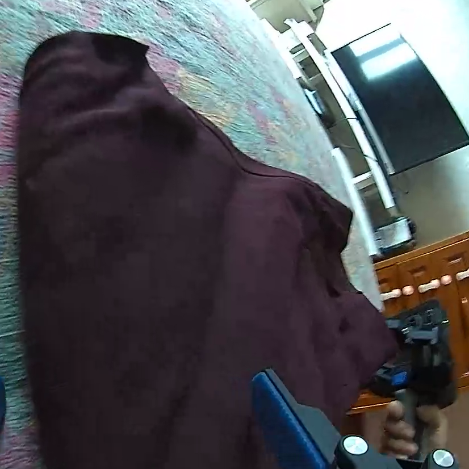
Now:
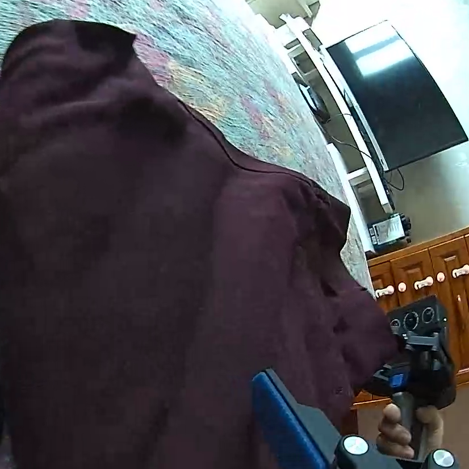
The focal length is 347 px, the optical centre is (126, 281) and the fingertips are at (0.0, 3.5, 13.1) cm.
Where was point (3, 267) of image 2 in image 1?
[30, 265]
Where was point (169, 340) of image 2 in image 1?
[183, 336]
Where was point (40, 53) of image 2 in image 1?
[59, 63]
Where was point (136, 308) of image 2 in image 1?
[150, 308]
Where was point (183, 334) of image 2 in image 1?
[196, 330]
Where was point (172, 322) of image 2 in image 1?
[184, 321]
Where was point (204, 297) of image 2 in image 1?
[214, 297]
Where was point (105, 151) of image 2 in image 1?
[122, 157]
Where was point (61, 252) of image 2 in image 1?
[81, 252]
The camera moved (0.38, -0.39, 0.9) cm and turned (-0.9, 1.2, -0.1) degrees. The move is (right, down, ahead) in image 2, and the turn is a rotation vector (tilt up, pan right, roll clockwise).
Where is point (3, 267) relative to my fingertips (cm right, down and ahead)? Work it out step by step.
In image 1: (30, 265)
Lens distortion: too large to triangulate
Depth ≈ 11.2 cm
Right of the camera ≈ -4.2 cm
Down from the camera ≈ -0.5 cm
From the fingertips = (right, down, depth) − fingertips = (-4.2, -0.5, 11.2) − (0.0, 3.5, 13.1) = (-4.2, -4.0, -1.9) cm
Between the fingers? no
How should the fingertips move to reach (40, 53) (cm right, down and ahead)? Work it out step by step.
In image 1: (59, 63)
Lens distortion: too large to triangulate
Depth ≈ 13.0 cm
Right of the camera ≈ -3.9 cm
Down from the camera ≈ -10.5 cm
From the fingertips = (right, down, depth) − fingertips = (-3.9, -10.5, 13.0) − (0.0, 3.5, 13.1) = (-3.9, -14.0, -0.1) cm
Between the fingers? no
